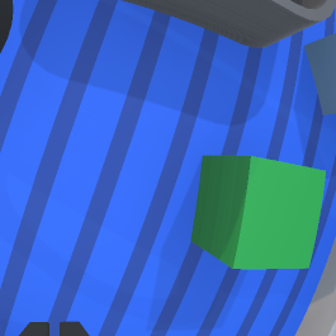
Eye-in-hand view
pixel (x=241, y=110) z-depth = 159 millimeters
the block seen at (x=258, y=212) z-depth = 116 millimeters
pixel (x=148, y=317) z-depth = 148 millimeters
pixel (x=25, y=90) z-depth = 125 millimeters
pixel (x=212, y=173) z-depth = 141 millimeters
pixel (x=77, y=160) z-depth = 134 millimeters
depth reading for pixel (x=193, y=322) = 156 millimeters
